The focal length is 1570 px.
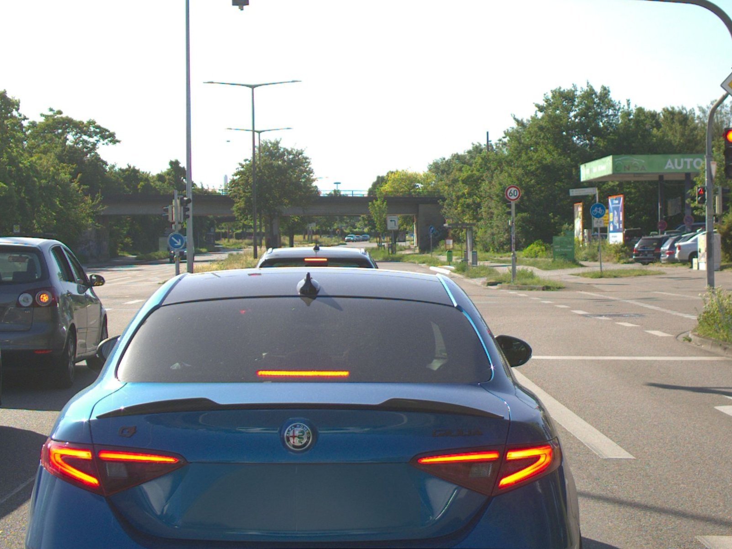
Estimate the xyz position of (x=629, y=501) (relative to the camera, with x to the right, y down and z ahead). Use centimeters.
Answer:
(159, 136, 946)

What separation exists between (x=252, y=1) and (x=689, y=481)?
15.6 m

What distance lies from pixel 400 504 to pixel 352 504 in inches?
5.5

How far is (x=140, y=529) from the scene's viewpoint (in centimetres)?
465

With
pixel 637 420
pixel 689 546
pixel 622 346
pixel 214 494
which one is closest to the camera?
pixel 214 494

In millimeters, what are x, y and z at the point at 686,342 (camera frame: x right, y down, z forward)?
(5008, 1056, 24506)

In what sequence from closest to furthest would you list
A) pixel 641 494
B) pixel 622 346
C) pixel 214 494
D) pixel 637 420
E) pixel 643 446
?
pixel 214 494 < pixel 641 494 < pixel 643 446 < pixel 637 420 < pixel 622 346

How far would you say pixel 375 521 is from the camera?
4.59 m

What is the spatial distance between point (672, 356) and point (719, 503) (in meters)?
12.4

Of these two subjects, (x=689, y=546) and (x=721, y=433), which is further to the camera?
(x=721, y=433)

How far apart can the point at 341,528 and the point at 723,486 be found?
604 cm

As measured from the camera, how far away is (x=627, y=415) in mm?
14355

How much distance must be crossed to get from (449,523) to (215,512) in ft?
2.25

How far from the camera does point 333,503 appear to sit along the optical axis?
15.3 ft

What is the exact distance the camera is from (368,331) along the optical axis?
524 centimetres

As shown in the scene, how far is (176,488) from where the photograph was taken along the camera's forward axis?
4637mm

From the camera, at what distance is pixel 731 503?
9.52 metres

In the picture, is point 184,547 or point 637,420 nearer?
point 184,547

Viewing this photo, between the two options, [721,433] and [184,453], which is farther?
[721,433]

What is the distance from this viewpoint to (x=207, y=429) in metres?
4.59

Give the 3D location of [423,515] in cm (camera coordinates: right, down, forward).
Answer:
(17, 71, 465)

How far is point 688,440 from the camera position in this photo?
41.2 ft

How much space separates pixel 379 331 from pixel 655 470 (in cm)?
591
